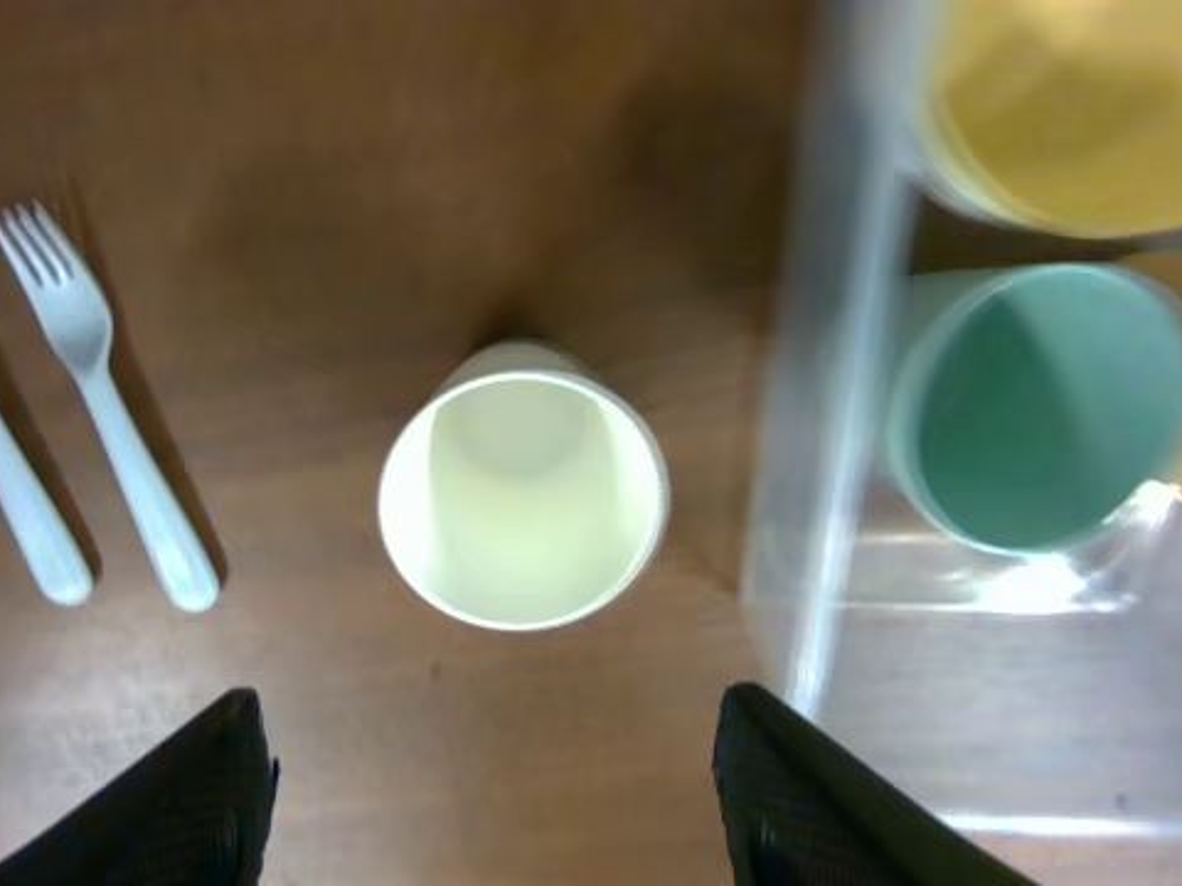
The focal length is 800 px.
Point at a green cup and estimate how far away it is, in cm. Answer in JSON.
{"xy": [1067, 318], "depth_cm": 19.6}
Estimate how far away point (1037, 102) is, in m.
0.235
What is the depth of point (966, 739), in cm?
34.4
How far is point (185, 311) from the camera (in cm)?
28.7
